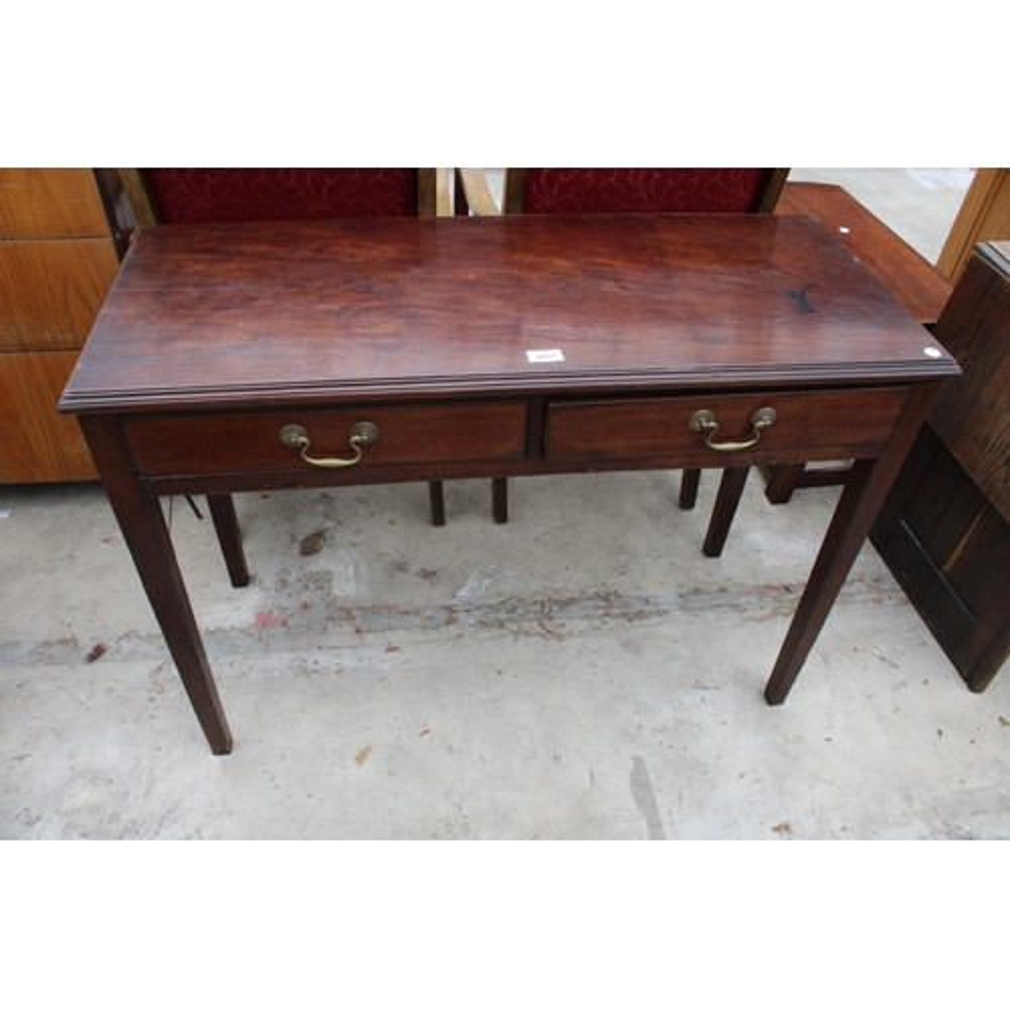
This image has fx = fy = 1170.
The vector from the spot at x=758, y=740 to the drawer seen at x=326, y=437 has a length of 3.1 ft.
In camera coordinates, the wooden furniture leg seen at x=158, y=574 has a depth of 5.2 ft.
The spot at x=358, y=760 is at a depth of 6.2 ft.
Looking at the drawer seen at x=326, y=437 and the spot at x=356, y=746, the camera sits closer to the drawer seen at x=326, y=437.
